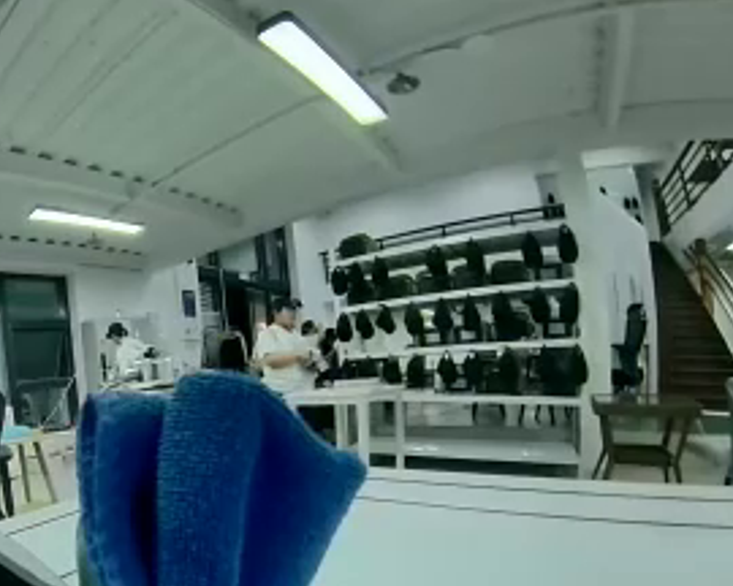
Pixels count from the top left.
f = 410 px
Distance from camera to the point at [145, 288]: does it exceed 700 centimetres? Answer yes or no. No
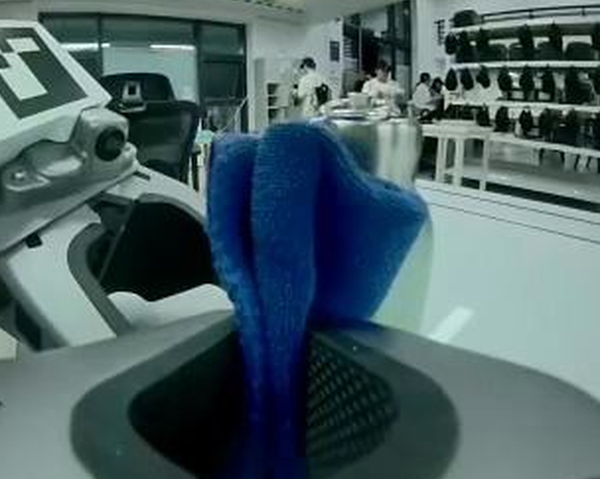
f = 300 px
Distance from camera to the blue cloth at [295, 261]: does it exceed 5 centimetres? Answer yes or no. Yes
